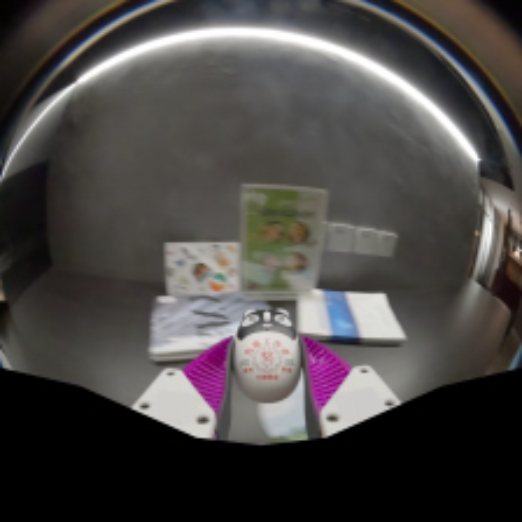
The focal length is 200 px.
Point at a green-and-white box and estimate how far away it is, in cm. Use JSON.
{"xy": [276, 236], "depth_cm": 52.3}
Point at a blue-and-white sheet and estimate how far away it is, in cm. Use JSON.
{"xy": [350, 313], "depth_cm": 51.1}
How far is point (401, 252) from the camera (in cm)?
66.2
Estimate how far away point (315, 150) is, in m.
0.523
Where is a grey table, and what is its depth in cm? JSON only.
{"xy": [94, 315], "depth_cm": 38.8}
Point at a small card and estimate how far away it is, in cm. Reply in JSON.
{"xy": [199, 264], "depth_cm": 56.4}
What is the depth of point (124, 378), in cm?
25.8
